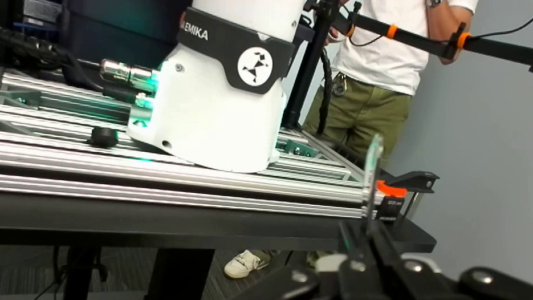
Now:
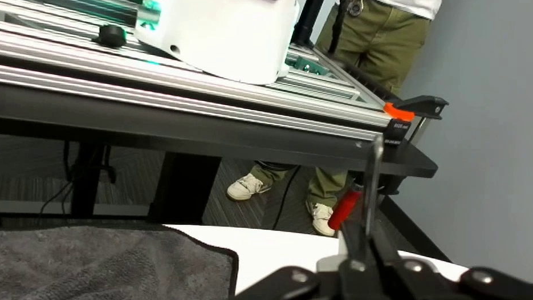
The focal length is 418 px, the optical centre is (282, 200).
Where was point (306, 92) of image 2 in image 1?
[298, 176]
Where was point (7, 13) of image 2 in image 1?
[1, 121]
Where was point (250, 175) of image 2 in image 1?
[247, 252]
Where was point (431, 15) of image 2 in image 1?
[412, 91]
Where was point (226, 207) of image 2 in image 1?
[224, 286]
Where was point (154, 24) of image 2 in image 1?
[147, 121]
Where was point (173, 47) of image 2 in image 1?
[164, 142]
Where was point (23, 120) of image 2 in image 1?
[10, 228]
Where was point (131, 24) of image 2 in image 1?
[124, 122]
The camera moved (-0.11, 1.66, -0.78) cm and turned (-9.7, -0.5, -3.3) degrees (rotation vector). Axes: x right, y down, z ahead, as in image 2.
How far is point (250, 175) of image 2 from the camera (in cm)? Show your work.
Match in image 1: (247, 252)
Lens distortion: small
With the camera's turn undone = (247, 252) rotated by (9.7, 0.5, 3.3) degrees = (250, 179)
Parallax in y = 179 - 175 = 4 px, too small to triangulate
Estimated depth ≈ 199.6 cm
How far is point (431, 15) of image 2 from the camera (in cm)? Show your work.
Match in image 1: (412, 91)
Lens distortion: small
With the camera's turn undone = (412, 91) rotated by (9.7, 0.5, 3.3) degrees = (433, 19)
Parallax in y = 19 - 15 = 4 px, too small to triangulate
Estimated depth ≈ 149.4 cm
